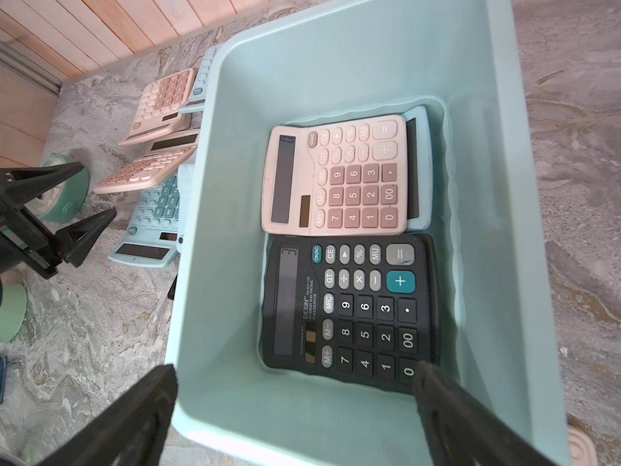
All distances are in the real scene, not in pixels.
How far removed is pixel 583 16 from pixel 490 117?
0.242 m

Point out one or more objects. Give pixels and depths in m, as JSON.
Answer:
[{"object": "box", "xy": [504, 202], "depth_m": 0.144}]

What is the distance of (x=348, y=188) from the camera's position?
26.2cm

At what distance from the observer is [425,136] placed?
0.833ft

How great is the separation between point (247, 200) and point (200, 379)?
0.481 feet

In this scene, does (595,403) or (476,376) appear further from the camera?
(595,403)

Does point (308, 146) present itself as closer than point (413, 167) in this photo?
No

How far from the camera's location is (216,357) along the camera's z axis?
20.8 cm

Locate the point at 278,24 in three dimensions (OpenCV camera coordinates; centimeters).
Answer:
(-2.7, -16.1, 21.2)

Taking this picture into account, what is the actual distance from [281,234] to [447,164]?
173 mm

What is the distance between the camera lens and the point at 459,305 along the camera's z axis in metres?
0.223

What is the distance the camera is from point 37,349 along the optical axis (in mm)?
448

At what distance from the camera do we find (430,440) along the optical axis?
89mm

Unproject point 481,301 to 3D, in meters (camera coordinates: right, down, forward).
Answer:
(0.117, 0.044, 0.185)

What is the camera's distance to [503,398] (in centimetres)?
14.7

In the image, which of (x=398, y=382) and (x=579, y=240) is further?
(x=579, y=240)

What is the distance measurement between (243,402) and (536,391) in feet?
0.562

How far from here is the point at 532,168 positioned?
0.447 ft
